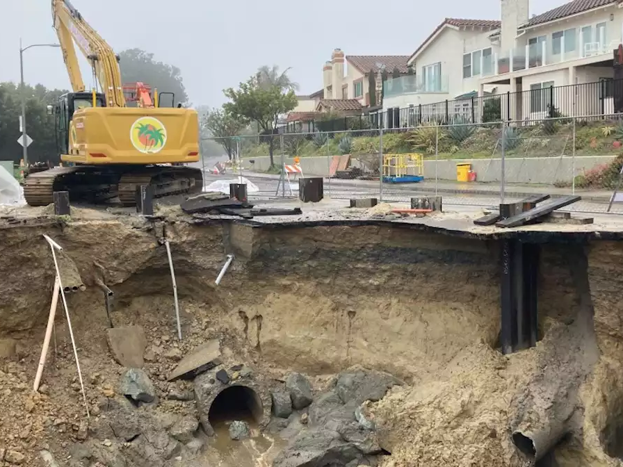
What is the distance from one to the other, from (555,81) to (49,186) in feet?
68.2

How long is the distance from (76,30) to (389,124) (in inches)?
954

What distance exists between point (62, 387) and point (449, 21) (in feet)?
109

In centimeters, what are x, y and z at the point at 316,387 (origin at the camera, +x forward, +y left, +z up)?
(1087, -7, -234)

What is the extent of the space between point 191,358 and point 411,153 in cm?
1790

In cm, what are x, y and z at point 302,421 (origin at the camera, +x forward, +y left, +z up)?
(1025, 12, -269)

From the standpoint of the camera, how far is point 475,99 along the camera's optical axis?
101 ft

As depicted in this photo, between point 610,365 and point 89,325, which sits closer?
point 610,365

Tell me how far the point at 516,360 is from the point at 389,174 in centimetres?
1497

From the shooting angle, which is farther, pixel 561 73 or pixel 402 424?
pixel 561 73

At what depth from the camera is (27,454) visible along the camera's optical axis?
8486 millimetres

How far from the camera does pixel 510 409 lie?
882 cm

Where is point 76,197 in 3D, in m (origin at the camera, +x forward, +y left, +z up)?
(14.44, 4.76, 0.73)

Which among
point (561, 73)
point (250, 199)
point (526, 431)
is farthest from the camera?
point (561, 73)

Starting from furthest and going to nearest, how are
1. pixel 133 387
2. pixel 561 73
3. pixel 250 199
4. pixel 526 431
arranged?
pixel 561 73, pixel 250 199, pixel 133 387, pixel 526 431

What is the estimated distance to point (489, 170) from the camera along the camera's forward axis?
21951mm

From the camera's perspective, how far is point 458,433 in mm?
8768

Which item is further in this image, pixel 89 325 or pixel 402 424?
pixel 89 325

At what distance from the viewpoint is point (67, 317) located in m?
9.65

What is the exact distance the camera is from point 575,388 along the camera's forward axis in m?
8.78

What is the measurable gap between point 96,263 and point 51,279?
2.68 feet

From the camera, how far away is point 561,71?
27163 mm

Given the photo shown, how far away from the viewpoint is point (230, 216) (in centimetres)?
1163
